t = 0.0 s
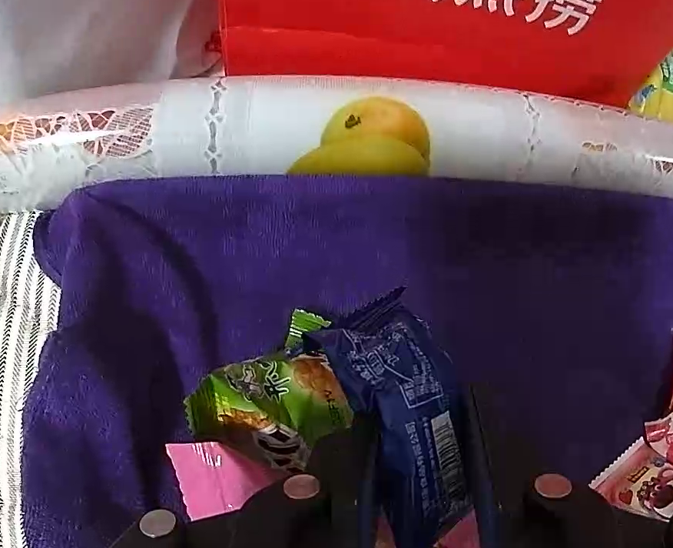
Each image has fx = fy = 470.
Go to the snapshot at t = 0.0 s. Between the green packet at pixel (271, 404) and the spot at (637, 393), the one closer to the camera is the green packet at pixel (271, 404).
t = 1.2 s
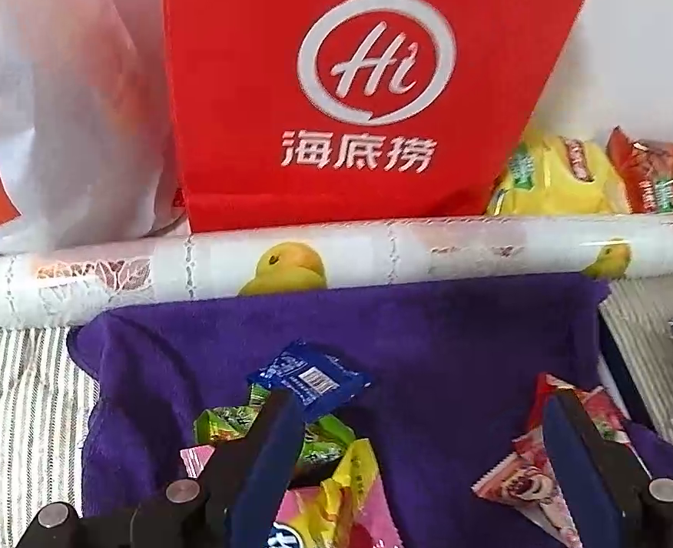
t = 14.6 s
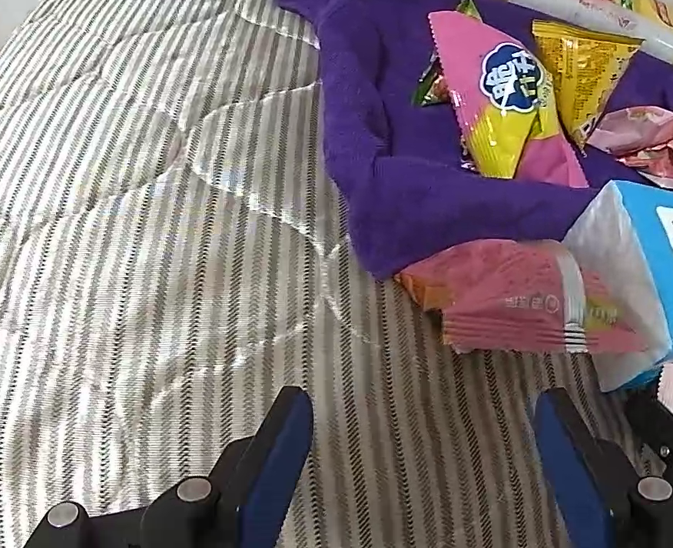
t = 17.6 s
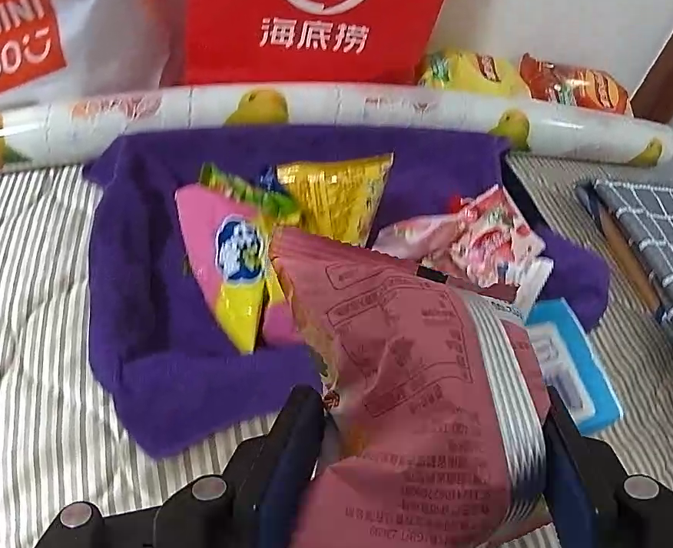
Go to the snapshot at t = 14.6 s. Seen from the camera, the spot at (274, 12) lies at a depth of 12 inches.
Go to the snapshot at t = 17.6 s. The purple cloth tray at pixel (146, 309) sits 10 inches from the camera.
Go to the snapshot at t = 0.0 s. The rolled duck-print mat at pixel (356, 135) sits 6 inches from the camera.
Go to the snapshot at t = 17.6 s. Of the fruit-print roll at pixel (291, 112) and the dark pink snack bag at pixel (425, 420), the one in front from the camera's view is the dark pink snack bag.
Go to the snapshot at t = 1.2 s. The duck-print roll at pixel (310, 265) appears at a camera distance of 11 inches.
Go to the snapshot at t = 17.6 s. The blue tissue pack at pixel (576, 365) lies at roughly 10 inches from the camera.
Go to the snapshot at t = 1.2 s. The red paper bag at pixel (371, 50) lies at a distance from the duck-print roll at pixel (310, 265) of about 5 inches.
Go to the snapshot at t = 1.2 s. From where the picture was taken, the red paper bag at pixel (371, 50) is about 9 inches away.
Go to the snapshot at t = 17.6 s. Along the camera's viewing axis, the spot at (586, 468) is 3 inches out.
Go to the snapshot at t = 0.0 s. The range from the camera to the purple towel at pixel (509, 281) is 8 inches.
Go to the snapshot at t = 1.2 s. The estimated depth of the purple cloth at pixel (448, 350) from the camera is 12 inches.
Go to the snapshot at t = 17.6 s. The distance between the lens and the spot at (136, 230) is 11 inches.
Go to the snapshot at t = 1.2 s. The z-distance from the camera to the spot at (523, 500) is 9 inches.
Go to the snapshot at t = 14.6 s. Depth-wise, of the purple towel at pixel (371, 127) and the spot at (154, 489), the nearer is the spot at (154, 489).
